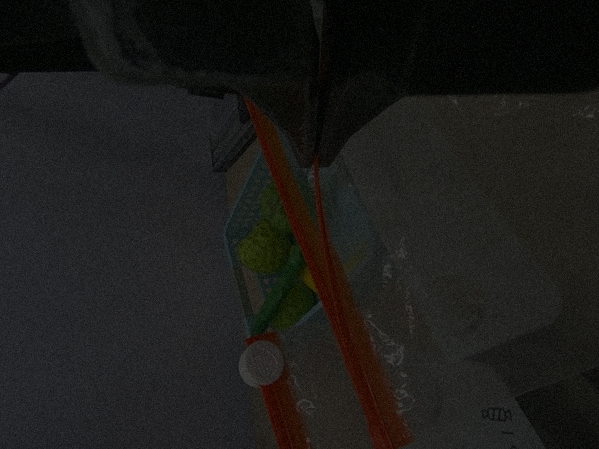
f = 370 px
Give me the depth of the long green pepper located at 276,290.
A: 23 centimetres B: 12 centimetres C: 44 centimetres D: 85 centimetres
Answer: C
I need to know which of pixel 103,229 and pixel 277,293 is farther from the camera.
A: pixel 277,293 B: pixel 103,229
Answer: B
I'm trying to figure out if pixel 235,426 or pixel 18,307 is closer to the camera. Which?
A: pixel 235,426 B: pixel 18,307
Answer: B
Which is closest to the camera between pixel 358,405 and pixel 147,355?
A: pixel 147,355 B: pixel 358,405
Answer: B
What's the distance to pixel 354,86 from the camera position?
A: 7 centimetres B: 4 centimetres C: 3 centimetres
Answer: A
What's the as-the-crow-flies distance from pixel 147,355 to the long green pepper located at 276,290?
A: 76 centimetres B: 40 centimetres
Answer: B
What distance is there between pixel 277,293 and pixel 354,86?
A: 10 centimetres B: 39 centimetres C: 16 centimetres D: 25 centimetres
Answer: B
